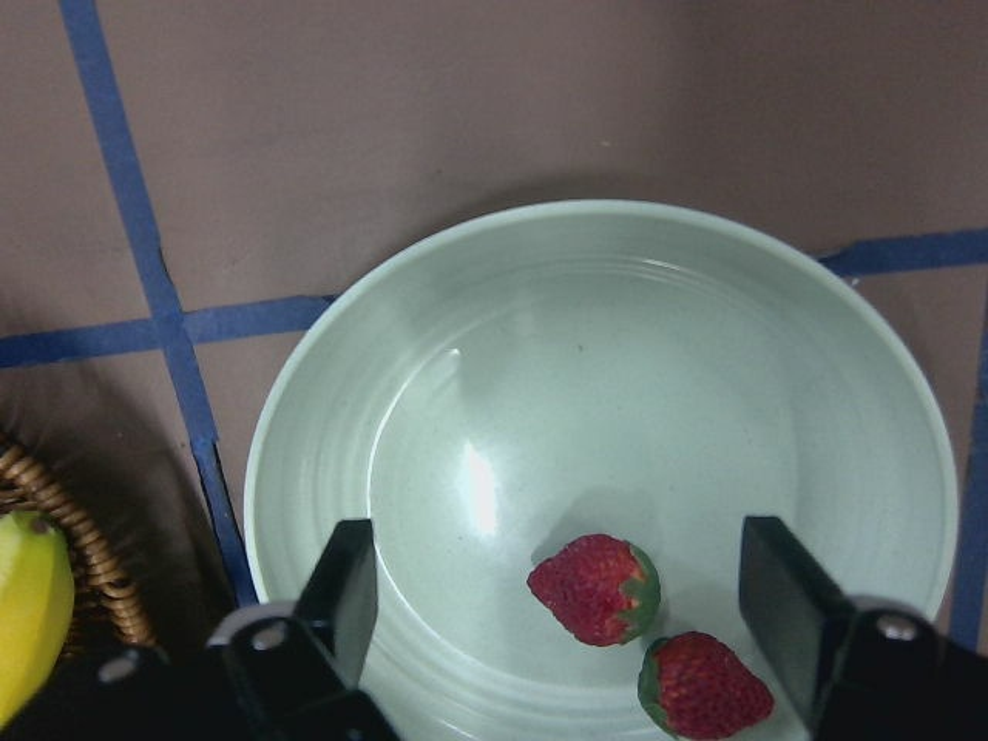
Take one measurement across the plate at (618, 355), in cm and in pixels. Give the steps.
Real size ~ 18.6 cm
Opposite edges: (247, 470), (954, 470)
Size in the image = 954 - 247 = 707 px
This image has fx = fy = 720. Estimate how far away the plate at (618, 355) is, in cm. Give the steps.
Distance = focal length * real size / size in the image = 720 * 18.6 / 707 = 18.9 cm
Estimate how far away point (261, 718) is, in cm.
8.1
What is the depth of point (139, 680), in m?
0.094
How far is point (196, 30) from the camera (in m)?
0.187
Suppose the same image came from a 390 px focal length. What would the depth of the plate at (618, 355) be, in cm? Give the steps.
Distance = focal length * real size / size in the image = 390 * 18.6 / 707 = 10.3 cm
